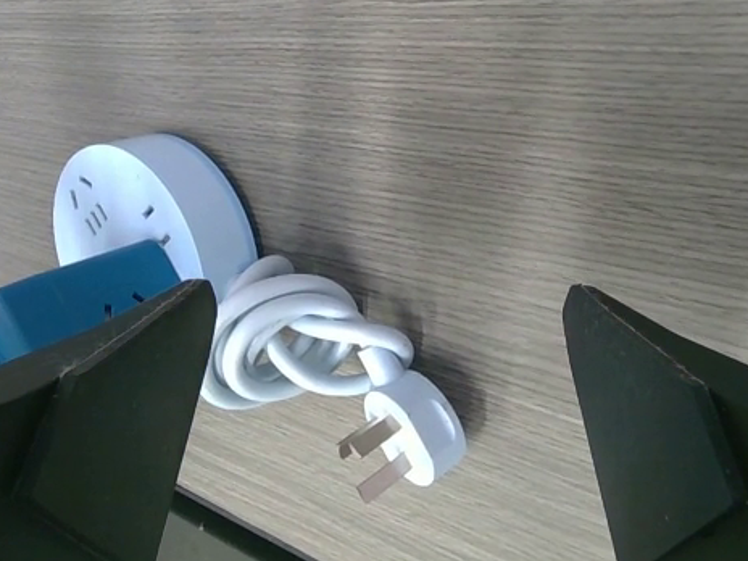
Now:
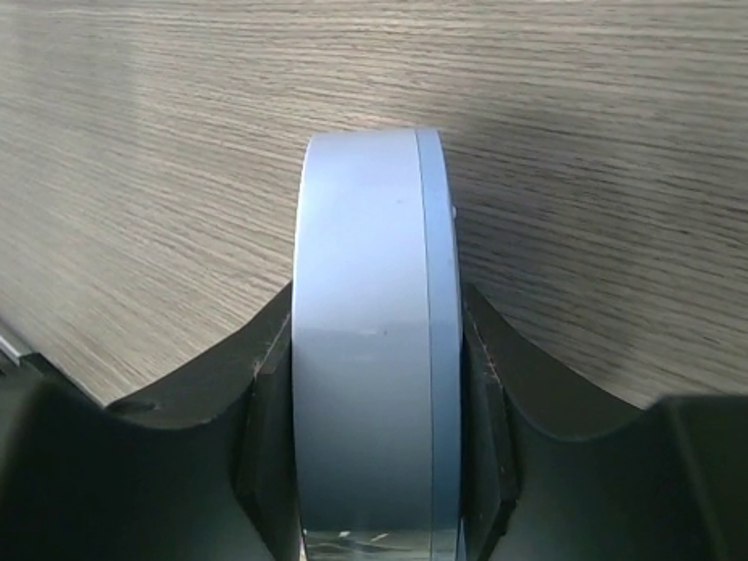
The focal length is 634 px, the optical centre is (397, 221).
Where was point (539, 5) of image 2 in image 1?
[411, 25]
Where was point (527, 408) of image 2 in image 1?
on the gripper
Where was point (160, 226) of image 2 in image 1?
hidden
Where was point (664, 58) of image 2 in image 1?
[512, 65]
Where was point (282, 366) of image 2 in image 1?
on the gripper
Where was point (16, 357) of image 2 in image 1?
out of view
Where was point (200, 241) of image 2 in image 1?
hidden
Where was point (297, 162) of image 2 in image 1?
hidden
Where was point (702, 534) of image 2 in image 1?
on the gripper
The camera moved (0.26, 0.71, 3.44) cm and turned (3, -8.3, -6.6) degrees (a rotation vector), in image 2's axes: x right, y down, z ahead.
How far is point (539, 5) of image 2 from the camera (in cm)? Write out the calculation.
In image 1: (411, 25)
Lens distortion: small
With the camera's turn undone = (411, 25) rotated by (-3, 8.3, 6.6) degrees = (524, 66)
Disparity in y = 66 - 5 = 61 px
Pixels from centre = 66 - 221 = -155 px
Depth = (focal length * move down - pixels from centre * move ahead) / disparity = (634 * 0.71 - (-155) * 3.44) / 61 = (450.14 - (-533.2)) / 61 = 983.34 / 61 = 16.1 cm
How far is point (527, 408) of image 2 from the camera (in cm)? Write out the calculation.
In image 1: it moves with the camera, so can't triangulate
Depth by eye ≈ 7.4 cm
